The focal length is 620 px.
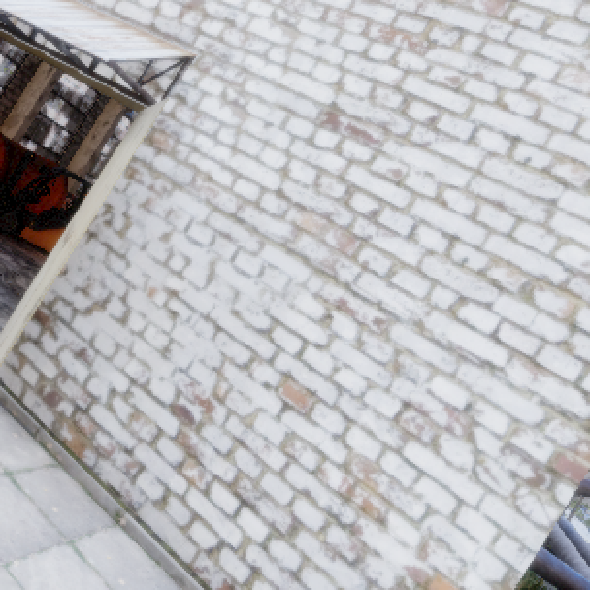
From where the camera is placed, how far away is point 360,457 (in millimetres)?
7195

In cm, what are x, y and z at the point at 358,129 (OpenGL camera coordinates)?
(73, 205, -769)

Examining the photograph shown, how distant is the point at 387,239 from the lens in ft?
24.4

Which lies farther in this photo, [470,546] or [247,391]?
[247,391]

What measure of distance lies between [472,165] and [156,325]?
4205 mm

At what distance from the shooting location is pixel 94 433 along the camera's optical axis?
793cm

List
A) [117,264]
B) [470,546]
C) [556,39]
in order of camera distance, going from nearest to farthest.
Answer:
[470,546] < [556,39] < [117,264]

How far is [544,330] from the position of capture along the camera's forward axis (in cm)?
697

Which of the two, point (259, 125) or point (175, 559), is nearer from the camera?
point (175, 559)

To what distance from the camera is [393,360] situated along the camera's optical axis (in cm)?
725

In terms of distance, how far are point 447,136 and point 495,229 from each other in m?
1.19

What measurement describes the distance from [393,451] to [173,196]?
4.01 meters

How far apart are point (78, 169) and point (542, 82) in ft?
69.0

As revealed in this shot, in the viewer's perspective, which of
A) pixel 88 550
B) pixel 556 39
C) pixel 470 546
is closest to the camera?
pixel 88 550

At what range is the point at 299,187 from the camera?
7.76m

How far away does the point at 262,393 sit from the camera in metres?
7.52

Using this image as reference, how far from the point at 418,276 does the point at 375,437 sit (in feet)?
5.88

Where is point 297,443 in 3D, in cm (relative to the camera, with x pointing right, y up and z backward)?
(-4, -161, -736)

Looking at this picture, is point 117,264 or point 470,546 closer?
point 470,546

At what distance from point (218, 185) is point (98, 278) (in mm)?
2099

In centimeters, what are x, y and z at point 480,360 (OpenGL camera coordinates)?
(181, -61, -706)

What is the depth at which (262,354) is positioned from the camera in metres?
7.58

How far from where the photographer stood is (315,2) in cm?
805
